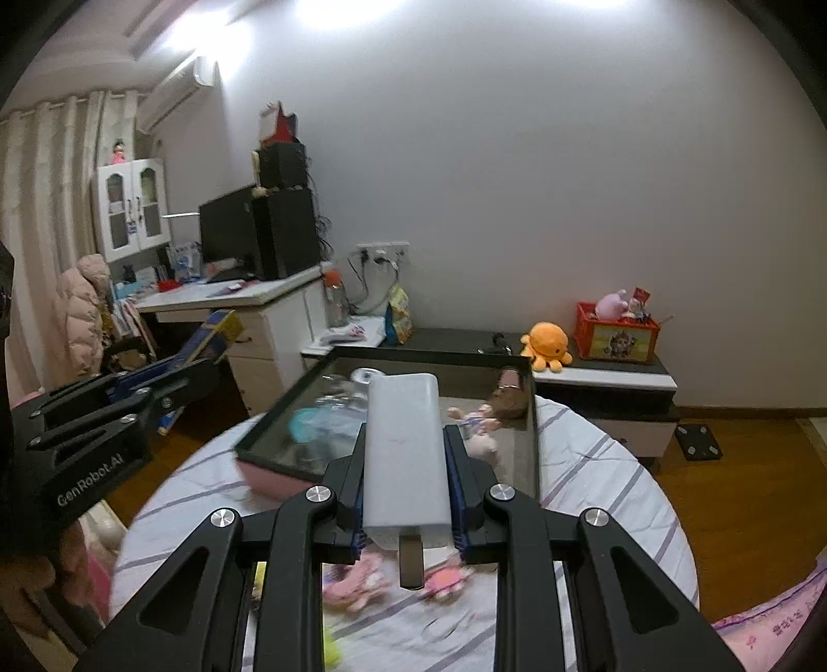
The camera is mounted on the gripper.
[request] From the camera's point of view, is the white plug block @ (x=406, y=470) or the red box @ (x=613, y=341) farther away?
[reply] red box
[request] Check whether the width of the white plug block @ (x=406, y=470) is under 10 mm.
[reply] no
